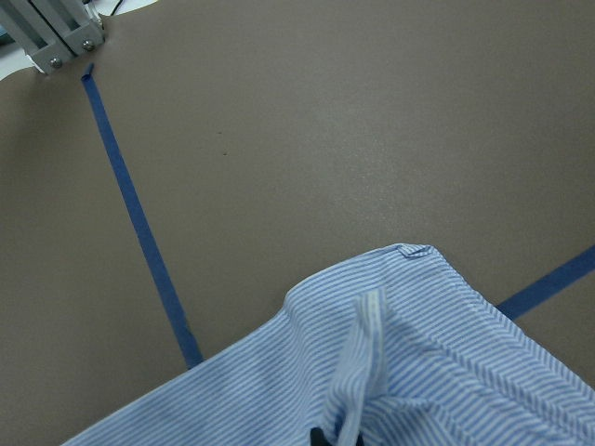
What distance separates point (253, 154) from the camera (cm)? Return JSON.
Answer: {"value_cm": 29.9}
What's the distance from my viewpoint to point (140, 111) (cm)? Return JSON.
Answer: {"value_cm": 34.5}
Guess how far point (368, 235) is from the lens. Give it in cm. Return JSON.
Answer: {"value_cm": 25.0}
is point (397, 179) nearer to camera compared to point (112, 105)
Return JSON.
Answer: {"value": true}
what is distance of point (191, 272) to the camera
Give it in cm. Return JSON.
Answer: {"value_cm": 26.6}
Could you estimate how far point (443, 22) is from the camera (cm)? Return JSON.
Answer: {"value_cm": 31.6}
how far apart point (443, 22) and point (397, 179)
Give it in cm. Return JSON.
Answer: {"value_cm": 14.0}
